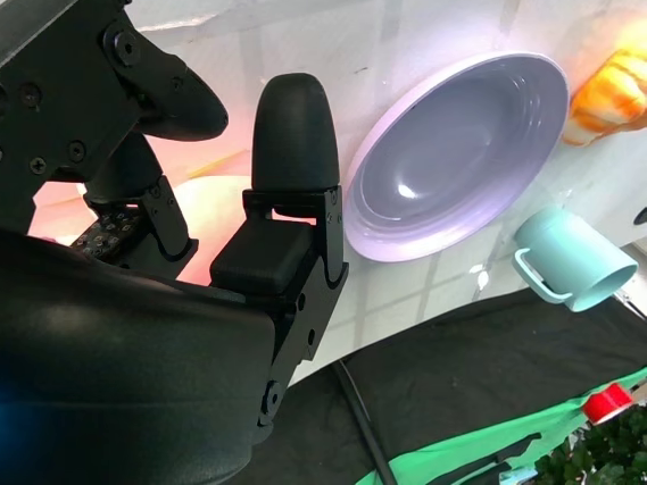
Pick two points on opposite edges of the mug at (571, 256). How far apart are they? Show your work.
Real size ≈ 9.0 cm
Edge pixels: (540, 297), (594, 228)
Size in pixels = √((594 - 540)² + (297 - 228)²) = 88 px
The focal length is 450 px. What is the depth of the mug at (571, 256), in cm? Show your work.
Depth = focal length × real size / size in pixels = 450 × 9.0 / 88 = 46.0 cm
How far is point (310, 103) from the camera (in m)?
0.136
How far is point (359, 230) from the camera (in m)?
0.360
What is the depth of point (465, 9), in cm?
28.2
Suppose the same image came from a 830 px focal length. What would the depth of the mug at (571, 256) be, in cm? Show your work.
Depth = focal length × real size / size in pixels = 830 × 9.0 / 88 = 84.9 cm
